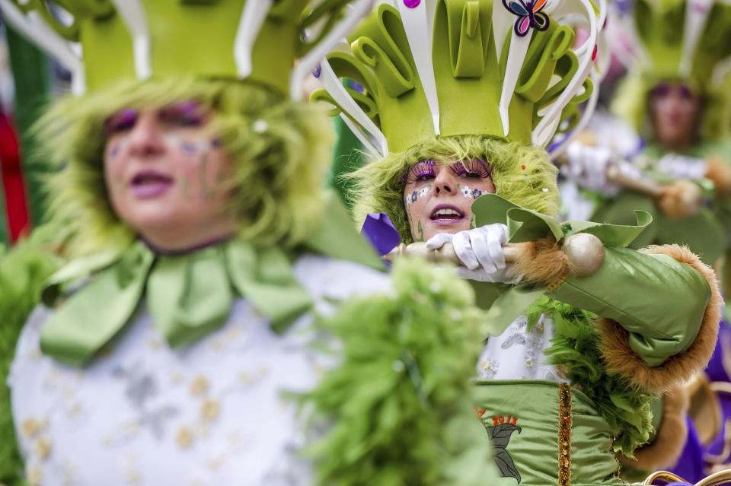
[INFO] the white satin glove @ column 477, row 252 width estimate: 0.09 m
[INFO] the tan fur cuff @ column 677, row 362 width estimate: 0.22 m
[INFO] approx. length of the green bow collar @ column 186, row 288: 0.43 m
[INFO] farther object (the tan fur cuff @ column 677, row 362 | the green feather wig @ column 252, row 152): the tan fur cuff
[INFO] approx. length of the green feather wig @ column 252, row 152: 0.37 m
